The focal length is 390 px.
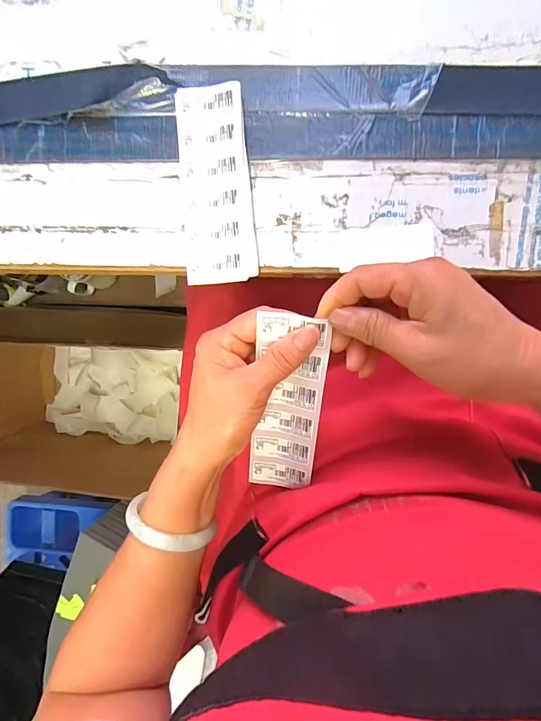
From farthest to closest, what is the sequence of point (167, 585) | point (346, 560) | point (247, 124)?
point (247, 124), point (167, 585), point (346, 560)

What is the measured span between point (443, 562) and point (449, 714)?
0.07 metres

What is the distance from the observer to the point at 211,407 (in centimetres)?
25.3

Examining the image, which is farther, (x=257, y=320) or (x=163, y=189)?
(x=163, y=189)

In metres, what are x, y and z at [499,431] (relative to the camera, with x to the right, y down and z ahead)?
(0.174, 0.054, 0.294)

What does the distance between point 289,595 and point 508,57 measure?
1.395 ft

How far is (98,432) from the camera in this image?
1119mm

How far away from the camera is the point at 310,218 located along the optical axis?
0.32 meters

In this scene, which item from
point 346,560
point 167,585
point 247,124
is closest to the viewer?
point 346,560

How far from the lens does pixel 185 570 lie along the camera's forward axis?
0.29m

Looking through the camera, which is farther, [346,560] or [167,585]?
[167,585]

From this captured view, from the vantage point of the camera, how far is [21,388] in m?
1.00

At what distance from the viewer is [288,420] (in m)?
0.30

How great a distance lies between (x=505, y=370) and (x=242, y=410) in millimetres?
151

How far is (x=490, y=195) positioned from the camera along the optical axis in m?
0.31

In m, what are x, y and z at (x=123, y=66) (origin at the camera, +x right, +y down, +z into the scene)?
(-0.125, -0.250, 0.328)

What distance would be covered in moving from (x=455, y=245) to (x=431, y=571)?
240 millimetres

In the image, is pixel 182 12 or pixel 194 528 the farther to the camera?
pixel 182 12

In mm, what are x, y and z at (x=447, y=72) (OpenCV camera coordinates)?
(141, -229, 307)

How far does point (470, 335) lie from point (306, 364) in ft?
0.35

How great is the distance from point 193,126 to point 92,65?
11.2 centimetres

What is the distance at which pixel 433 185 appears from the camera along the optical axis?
314 millimetres

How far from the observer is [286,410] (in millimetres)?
292
